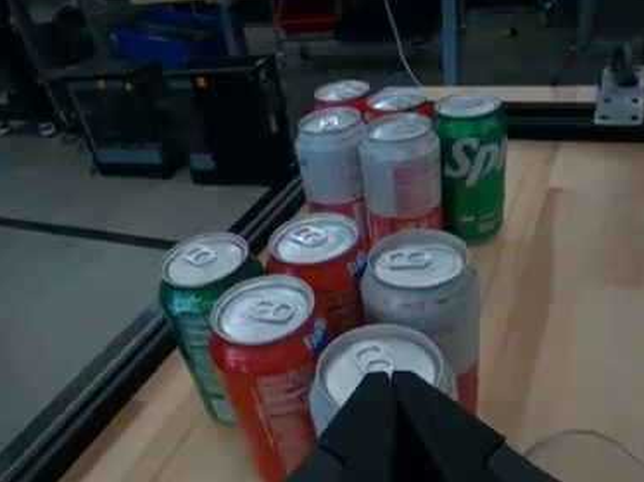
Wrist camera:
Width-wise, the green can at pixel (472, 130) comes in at 5.5 cm.
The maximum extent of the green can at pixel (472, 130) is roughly 12.8 cm.
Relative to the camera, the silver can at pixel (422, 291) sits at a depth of 28.3 cm.
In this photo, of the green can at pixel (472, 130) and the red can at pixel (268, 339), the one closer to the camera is the red can.
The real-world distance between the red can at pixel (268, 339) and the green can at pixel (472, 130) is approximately 27.9 cm.
